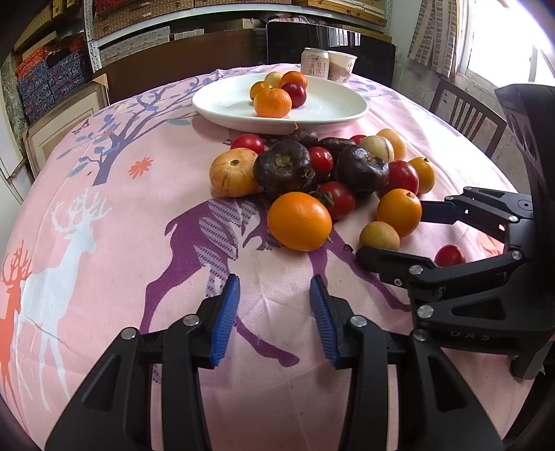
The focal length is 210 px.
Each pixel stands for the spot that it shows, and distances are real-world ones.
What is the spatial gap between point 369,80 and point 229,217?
0.597 m

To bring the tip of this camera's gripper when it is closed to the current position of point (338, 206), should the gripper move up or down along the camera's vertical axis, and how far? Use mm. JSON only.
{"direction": "up", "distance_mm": 50}

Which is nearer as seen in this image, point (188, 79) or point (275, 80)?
point (275, 80)

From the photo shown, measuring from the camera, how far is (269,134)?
0.232 metres

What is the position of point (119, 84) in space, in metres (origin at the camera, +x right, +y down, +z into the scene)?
(-0.791, -0.734, 0.680)

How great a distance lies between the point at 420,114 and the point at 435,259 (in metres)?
0.372

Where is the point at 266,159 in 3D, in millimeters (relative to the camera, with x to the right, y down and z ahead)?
(-6, -47, 139)

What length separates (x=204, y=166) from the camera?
0.646ft

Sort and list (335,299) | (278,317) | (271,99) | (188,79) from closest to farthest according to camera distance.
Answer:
(335,299) → (278,317) → (271,99) → (188,79)

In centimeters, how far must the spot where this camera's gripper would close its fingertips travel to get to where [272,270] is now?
0.9

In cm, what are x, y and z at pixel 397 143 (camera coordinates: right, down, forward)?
(13.0, -9.0, 18.6)

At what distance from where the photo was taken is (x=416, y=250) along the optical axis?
143 mm

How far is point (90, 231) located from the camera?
0.144 metres

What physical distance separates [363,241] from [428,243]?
2.83 inches

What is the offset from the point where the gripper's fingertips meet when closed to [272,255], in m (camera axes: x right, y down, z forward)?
(-0.001, -0.017, 0.011)

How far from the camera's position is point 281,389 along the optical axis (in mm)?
89

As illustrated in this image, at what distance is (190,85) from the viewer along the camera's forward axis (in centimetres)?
39.4

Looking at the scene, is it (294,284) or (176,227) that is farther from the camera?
(176,227)

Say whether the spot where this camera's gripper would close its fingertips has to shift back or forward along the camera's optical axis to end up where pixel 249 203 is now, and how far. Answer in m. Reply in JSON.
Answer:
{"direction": "forward", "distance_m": 0.037}

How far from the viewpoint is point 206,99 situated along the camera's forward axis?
265 mm

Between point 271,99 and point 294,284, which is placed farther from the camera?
point 271,99

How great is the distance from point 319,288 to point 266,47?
128.2 centimetres

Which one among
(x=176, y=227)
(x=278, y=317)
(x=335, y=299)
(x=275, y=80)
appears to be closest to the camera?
(x=335, y=299)

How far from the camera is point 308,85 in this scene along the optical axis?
1.098ft

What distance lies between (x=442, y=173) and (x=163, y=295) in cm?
32.2

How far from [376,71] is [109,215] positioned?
1.643 metres

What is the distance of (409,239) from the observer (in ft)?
0.492
